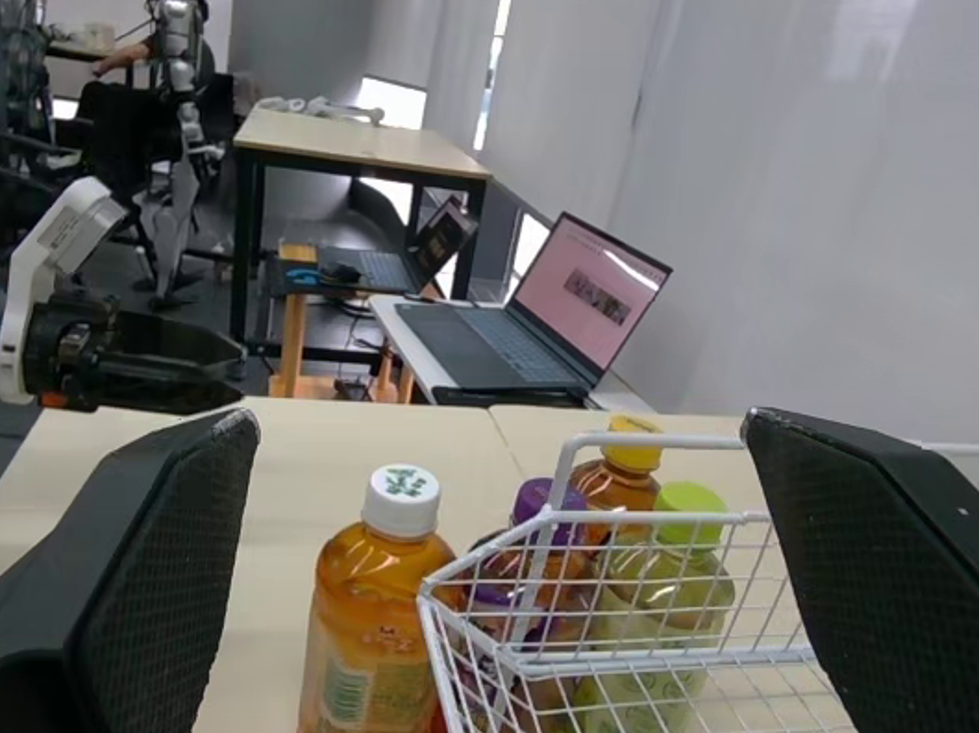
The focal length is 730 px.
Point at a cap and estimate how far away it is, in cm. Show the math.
Pixel: (400, 508)
Edge pixels: (367, 493), (438, 508)
Size in pixels = √((438 - 367)² + (508 - 493)²) = 73 px
Actual size ≈ 2.9 cm
Depth = focal length · actual size / size in pixels = 730 · 2.9 / 73 = 29.0 cm
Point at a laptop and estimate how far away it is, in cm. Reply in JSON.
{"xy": [598, 310], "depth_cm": 125.2}
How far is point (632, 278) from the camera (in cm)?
121.2
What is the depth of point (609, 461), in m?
0.350
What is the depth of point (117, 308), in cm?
37.9
